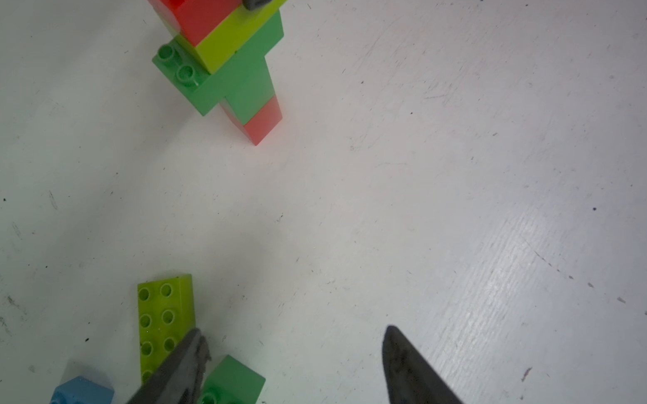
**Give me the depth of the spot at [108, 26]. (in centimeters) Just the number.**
24.3

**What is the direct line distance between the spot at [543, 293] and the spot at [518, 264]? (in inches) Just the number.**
0.8

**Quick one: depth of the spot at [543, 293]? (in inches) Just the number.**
8.3

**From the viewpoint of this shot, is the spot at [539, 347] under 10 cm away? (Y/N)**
N

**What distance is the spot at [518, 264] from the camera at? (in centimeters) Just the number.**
21.3

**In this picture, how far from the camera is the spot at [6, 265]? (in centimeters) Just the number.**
21.0

